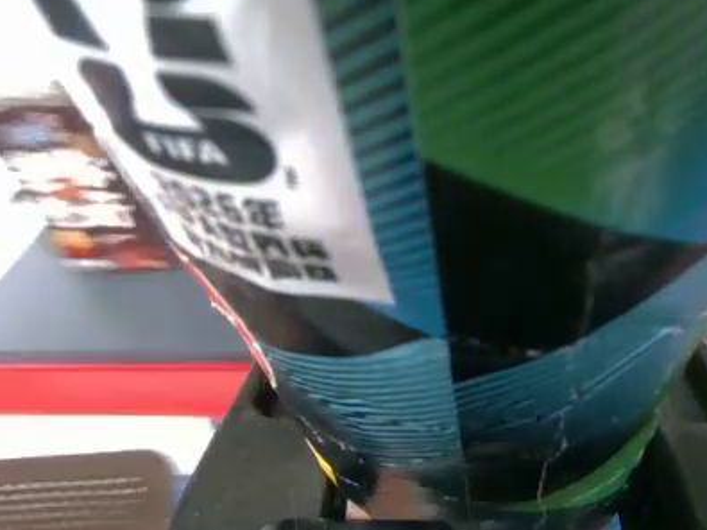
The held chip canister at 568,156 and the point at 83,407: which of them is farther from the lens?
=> The point at 83,407
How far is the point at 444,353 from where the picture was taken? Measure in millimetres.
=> 50 mm
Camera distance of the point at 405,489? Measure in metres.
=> 0.071 m
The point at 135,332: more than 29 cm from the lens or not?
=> Yes
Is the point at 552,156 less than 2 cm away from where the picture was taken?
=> No
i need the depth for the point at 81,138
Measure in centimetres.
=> 40.5 cm
